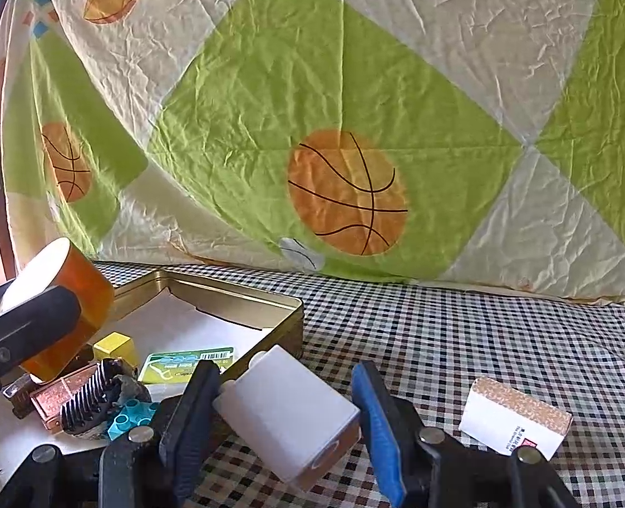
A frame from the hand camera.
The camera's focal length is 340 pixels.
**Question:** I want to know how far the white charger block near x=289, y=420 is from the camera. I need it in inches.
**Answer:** 3.6 in

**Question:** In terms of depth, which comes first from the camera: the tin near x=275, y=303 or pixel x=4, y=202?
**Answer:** the tin near x=275, y=303

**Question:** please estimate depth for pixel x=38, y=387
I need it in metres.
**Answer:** 0.188 m

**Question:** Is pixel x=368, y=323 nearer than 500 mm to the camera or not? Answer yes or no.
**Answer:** yes

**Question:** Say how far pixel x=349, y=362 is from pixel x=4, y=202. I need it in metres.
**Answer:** 0.827 m

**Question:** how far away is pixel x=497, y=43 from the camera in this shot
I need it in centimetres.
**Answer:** 32.7 cm

